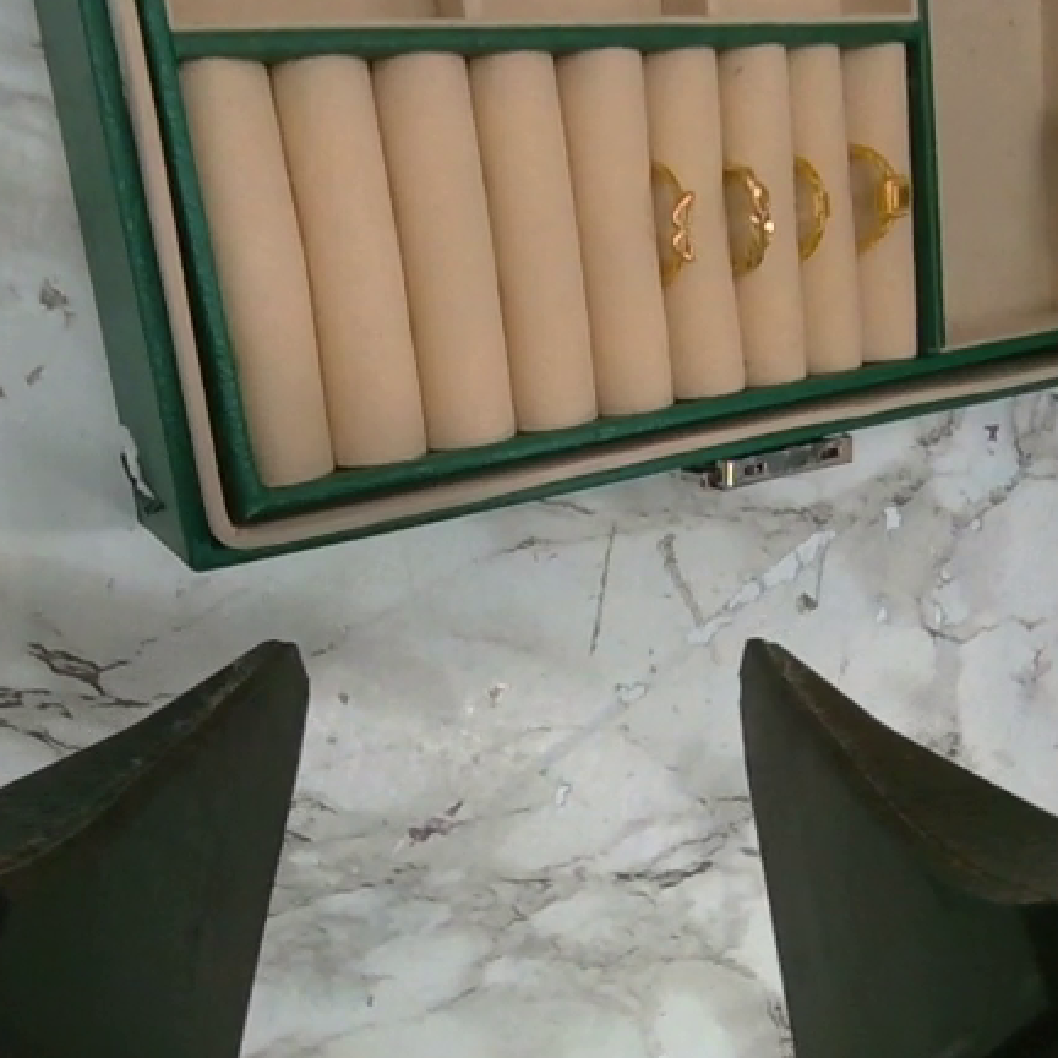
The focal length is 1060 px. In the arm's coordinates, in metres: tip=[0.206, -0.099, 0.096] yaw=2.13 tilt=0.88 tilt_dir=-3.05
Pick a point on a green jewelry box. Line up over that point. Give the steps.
Green jewelry box: at (1017, 8)
Spot straight below the gripper: (333, 575)
Gap right in the picture ≈ 0.149 m
Gap up in the picture ≈ 0.127 m
Picture right, in the arm's axes = (cos(yaw), sin(yaw)) = (cos(2.13), sin(2.13)) = (-0.531, 0.848)
Picture up, in the arm's axes = (-sin(yaw), cos(yaw)) = (-0.848, -0.531)
Move = gap right * picture right + gap up * picture up = 0.149 * (-0.531, 0.848) + 0.127 * (-0.848, -0.531) = (-0.187, 0.059) m
New position = tip + move = (0.206, -0.099) + (-0.187, 0.059) = (0.019, -0.040) m
Length of the move = sqrt((-0.187)^2 + 0.059^2) = 0.196 m
Lined up already (within 0.02 m)? 0.196 >= 0.02, so no
